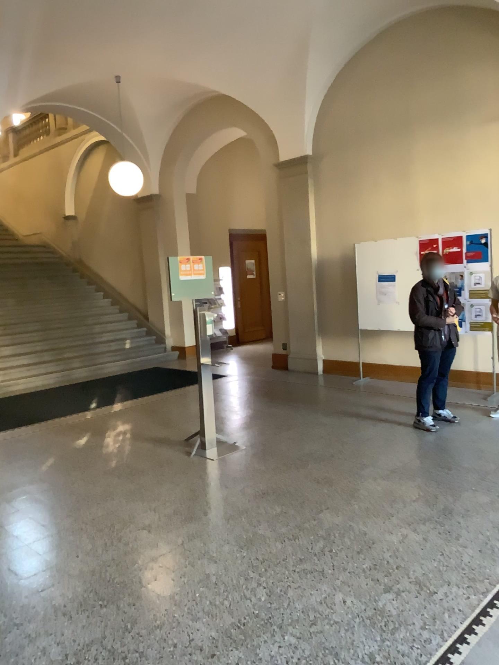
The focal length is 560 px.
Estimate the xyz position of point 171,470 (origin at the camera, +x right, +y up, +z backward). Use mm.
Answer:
(-638, -1204, -4609)

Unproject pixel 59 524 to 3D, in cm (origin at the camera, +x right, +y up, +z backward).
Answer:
(-126, -133, -370)

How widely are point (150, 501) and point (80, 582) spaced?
3.42 feet

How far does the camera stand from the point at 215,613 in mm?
2648

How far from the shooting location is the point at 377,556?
3.07 m

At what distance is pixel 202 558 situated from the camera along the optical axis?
10.4ft

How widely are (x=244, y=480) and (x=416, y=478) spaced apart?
4.22 feet

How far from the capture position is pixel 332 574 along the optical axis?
2918 millimetres

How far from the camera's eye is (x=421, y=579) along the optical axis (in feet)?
9.25

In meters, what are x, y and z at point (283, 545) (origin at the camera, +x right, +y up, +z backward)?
(0.20, -1.29, -3.25)

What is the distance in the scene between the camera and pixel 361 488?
4.00 meters

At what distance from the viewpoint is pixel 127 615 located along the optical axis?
2.67 m

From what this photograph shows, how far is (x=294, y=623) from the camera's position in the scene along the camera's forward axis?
8.33ft

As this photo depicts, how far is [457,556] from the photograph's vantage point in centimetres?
302
